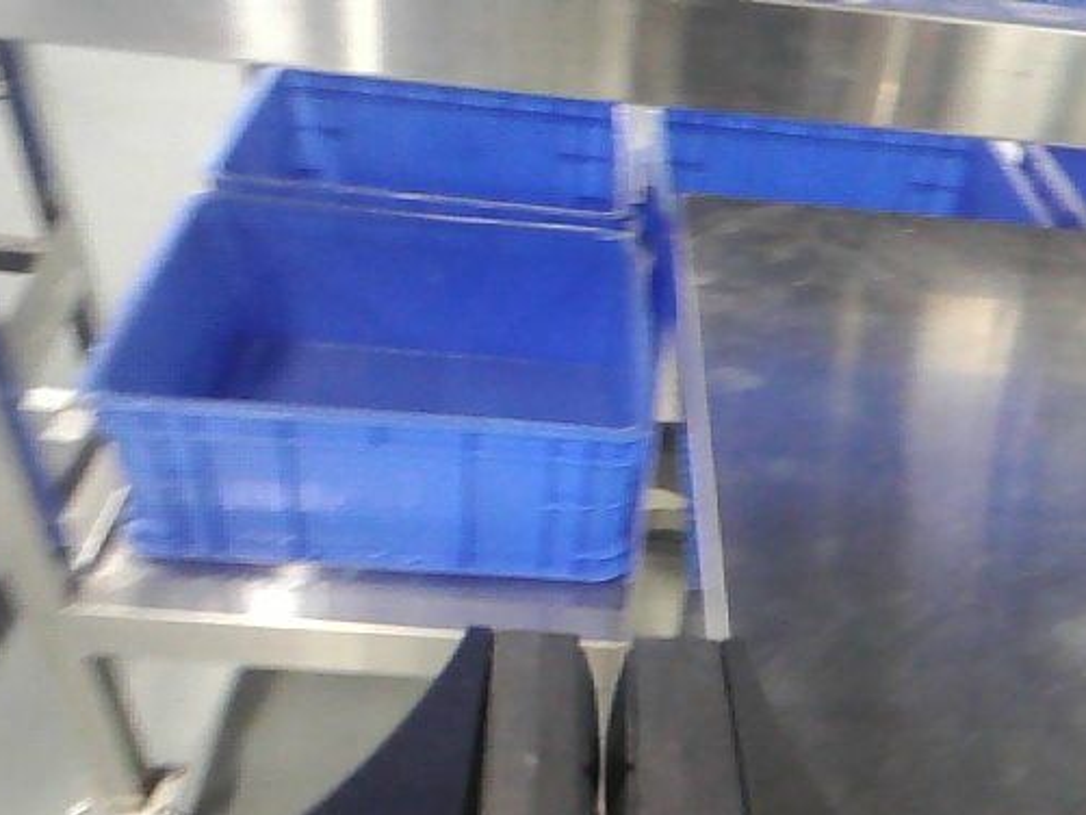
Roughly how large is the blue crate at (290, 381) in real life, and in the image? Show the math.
Physical size ≈ 42.1 cm
Endpoints: (92, 370), (650, 401)
Size in the image = √((650 - 92)² + (401 - 370)²) = 559 px
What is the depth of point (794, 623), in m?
0.361
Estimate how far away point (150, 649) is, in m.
0.853
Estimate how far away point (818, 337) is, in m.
0.494
